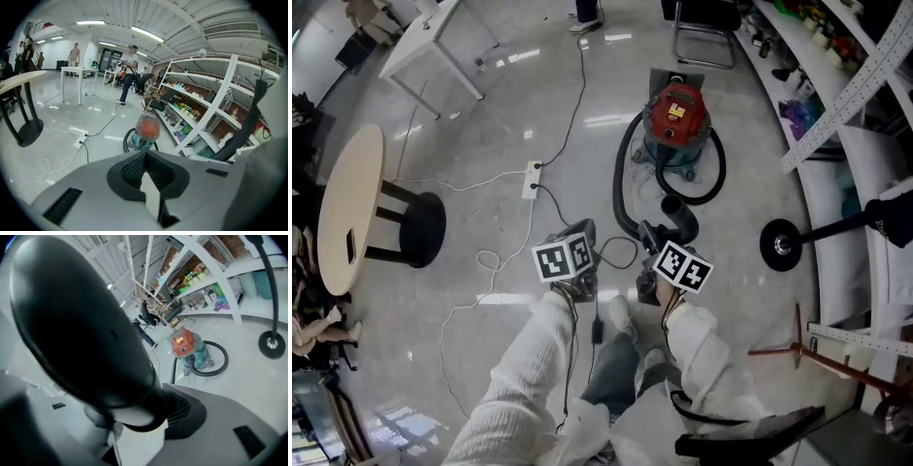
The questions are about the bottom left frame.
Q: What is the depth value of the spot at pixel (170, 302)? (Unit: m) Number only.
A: 1.119
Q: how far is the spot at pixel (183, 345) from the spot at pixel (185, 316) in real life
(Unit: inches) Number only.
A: 66.6
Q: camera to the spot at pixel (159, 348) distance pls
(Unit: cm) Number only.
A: 193.5
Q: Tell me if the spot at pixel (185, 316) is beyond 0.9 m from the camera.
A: yes
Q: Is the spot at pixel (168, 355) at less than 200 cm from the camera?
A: yes
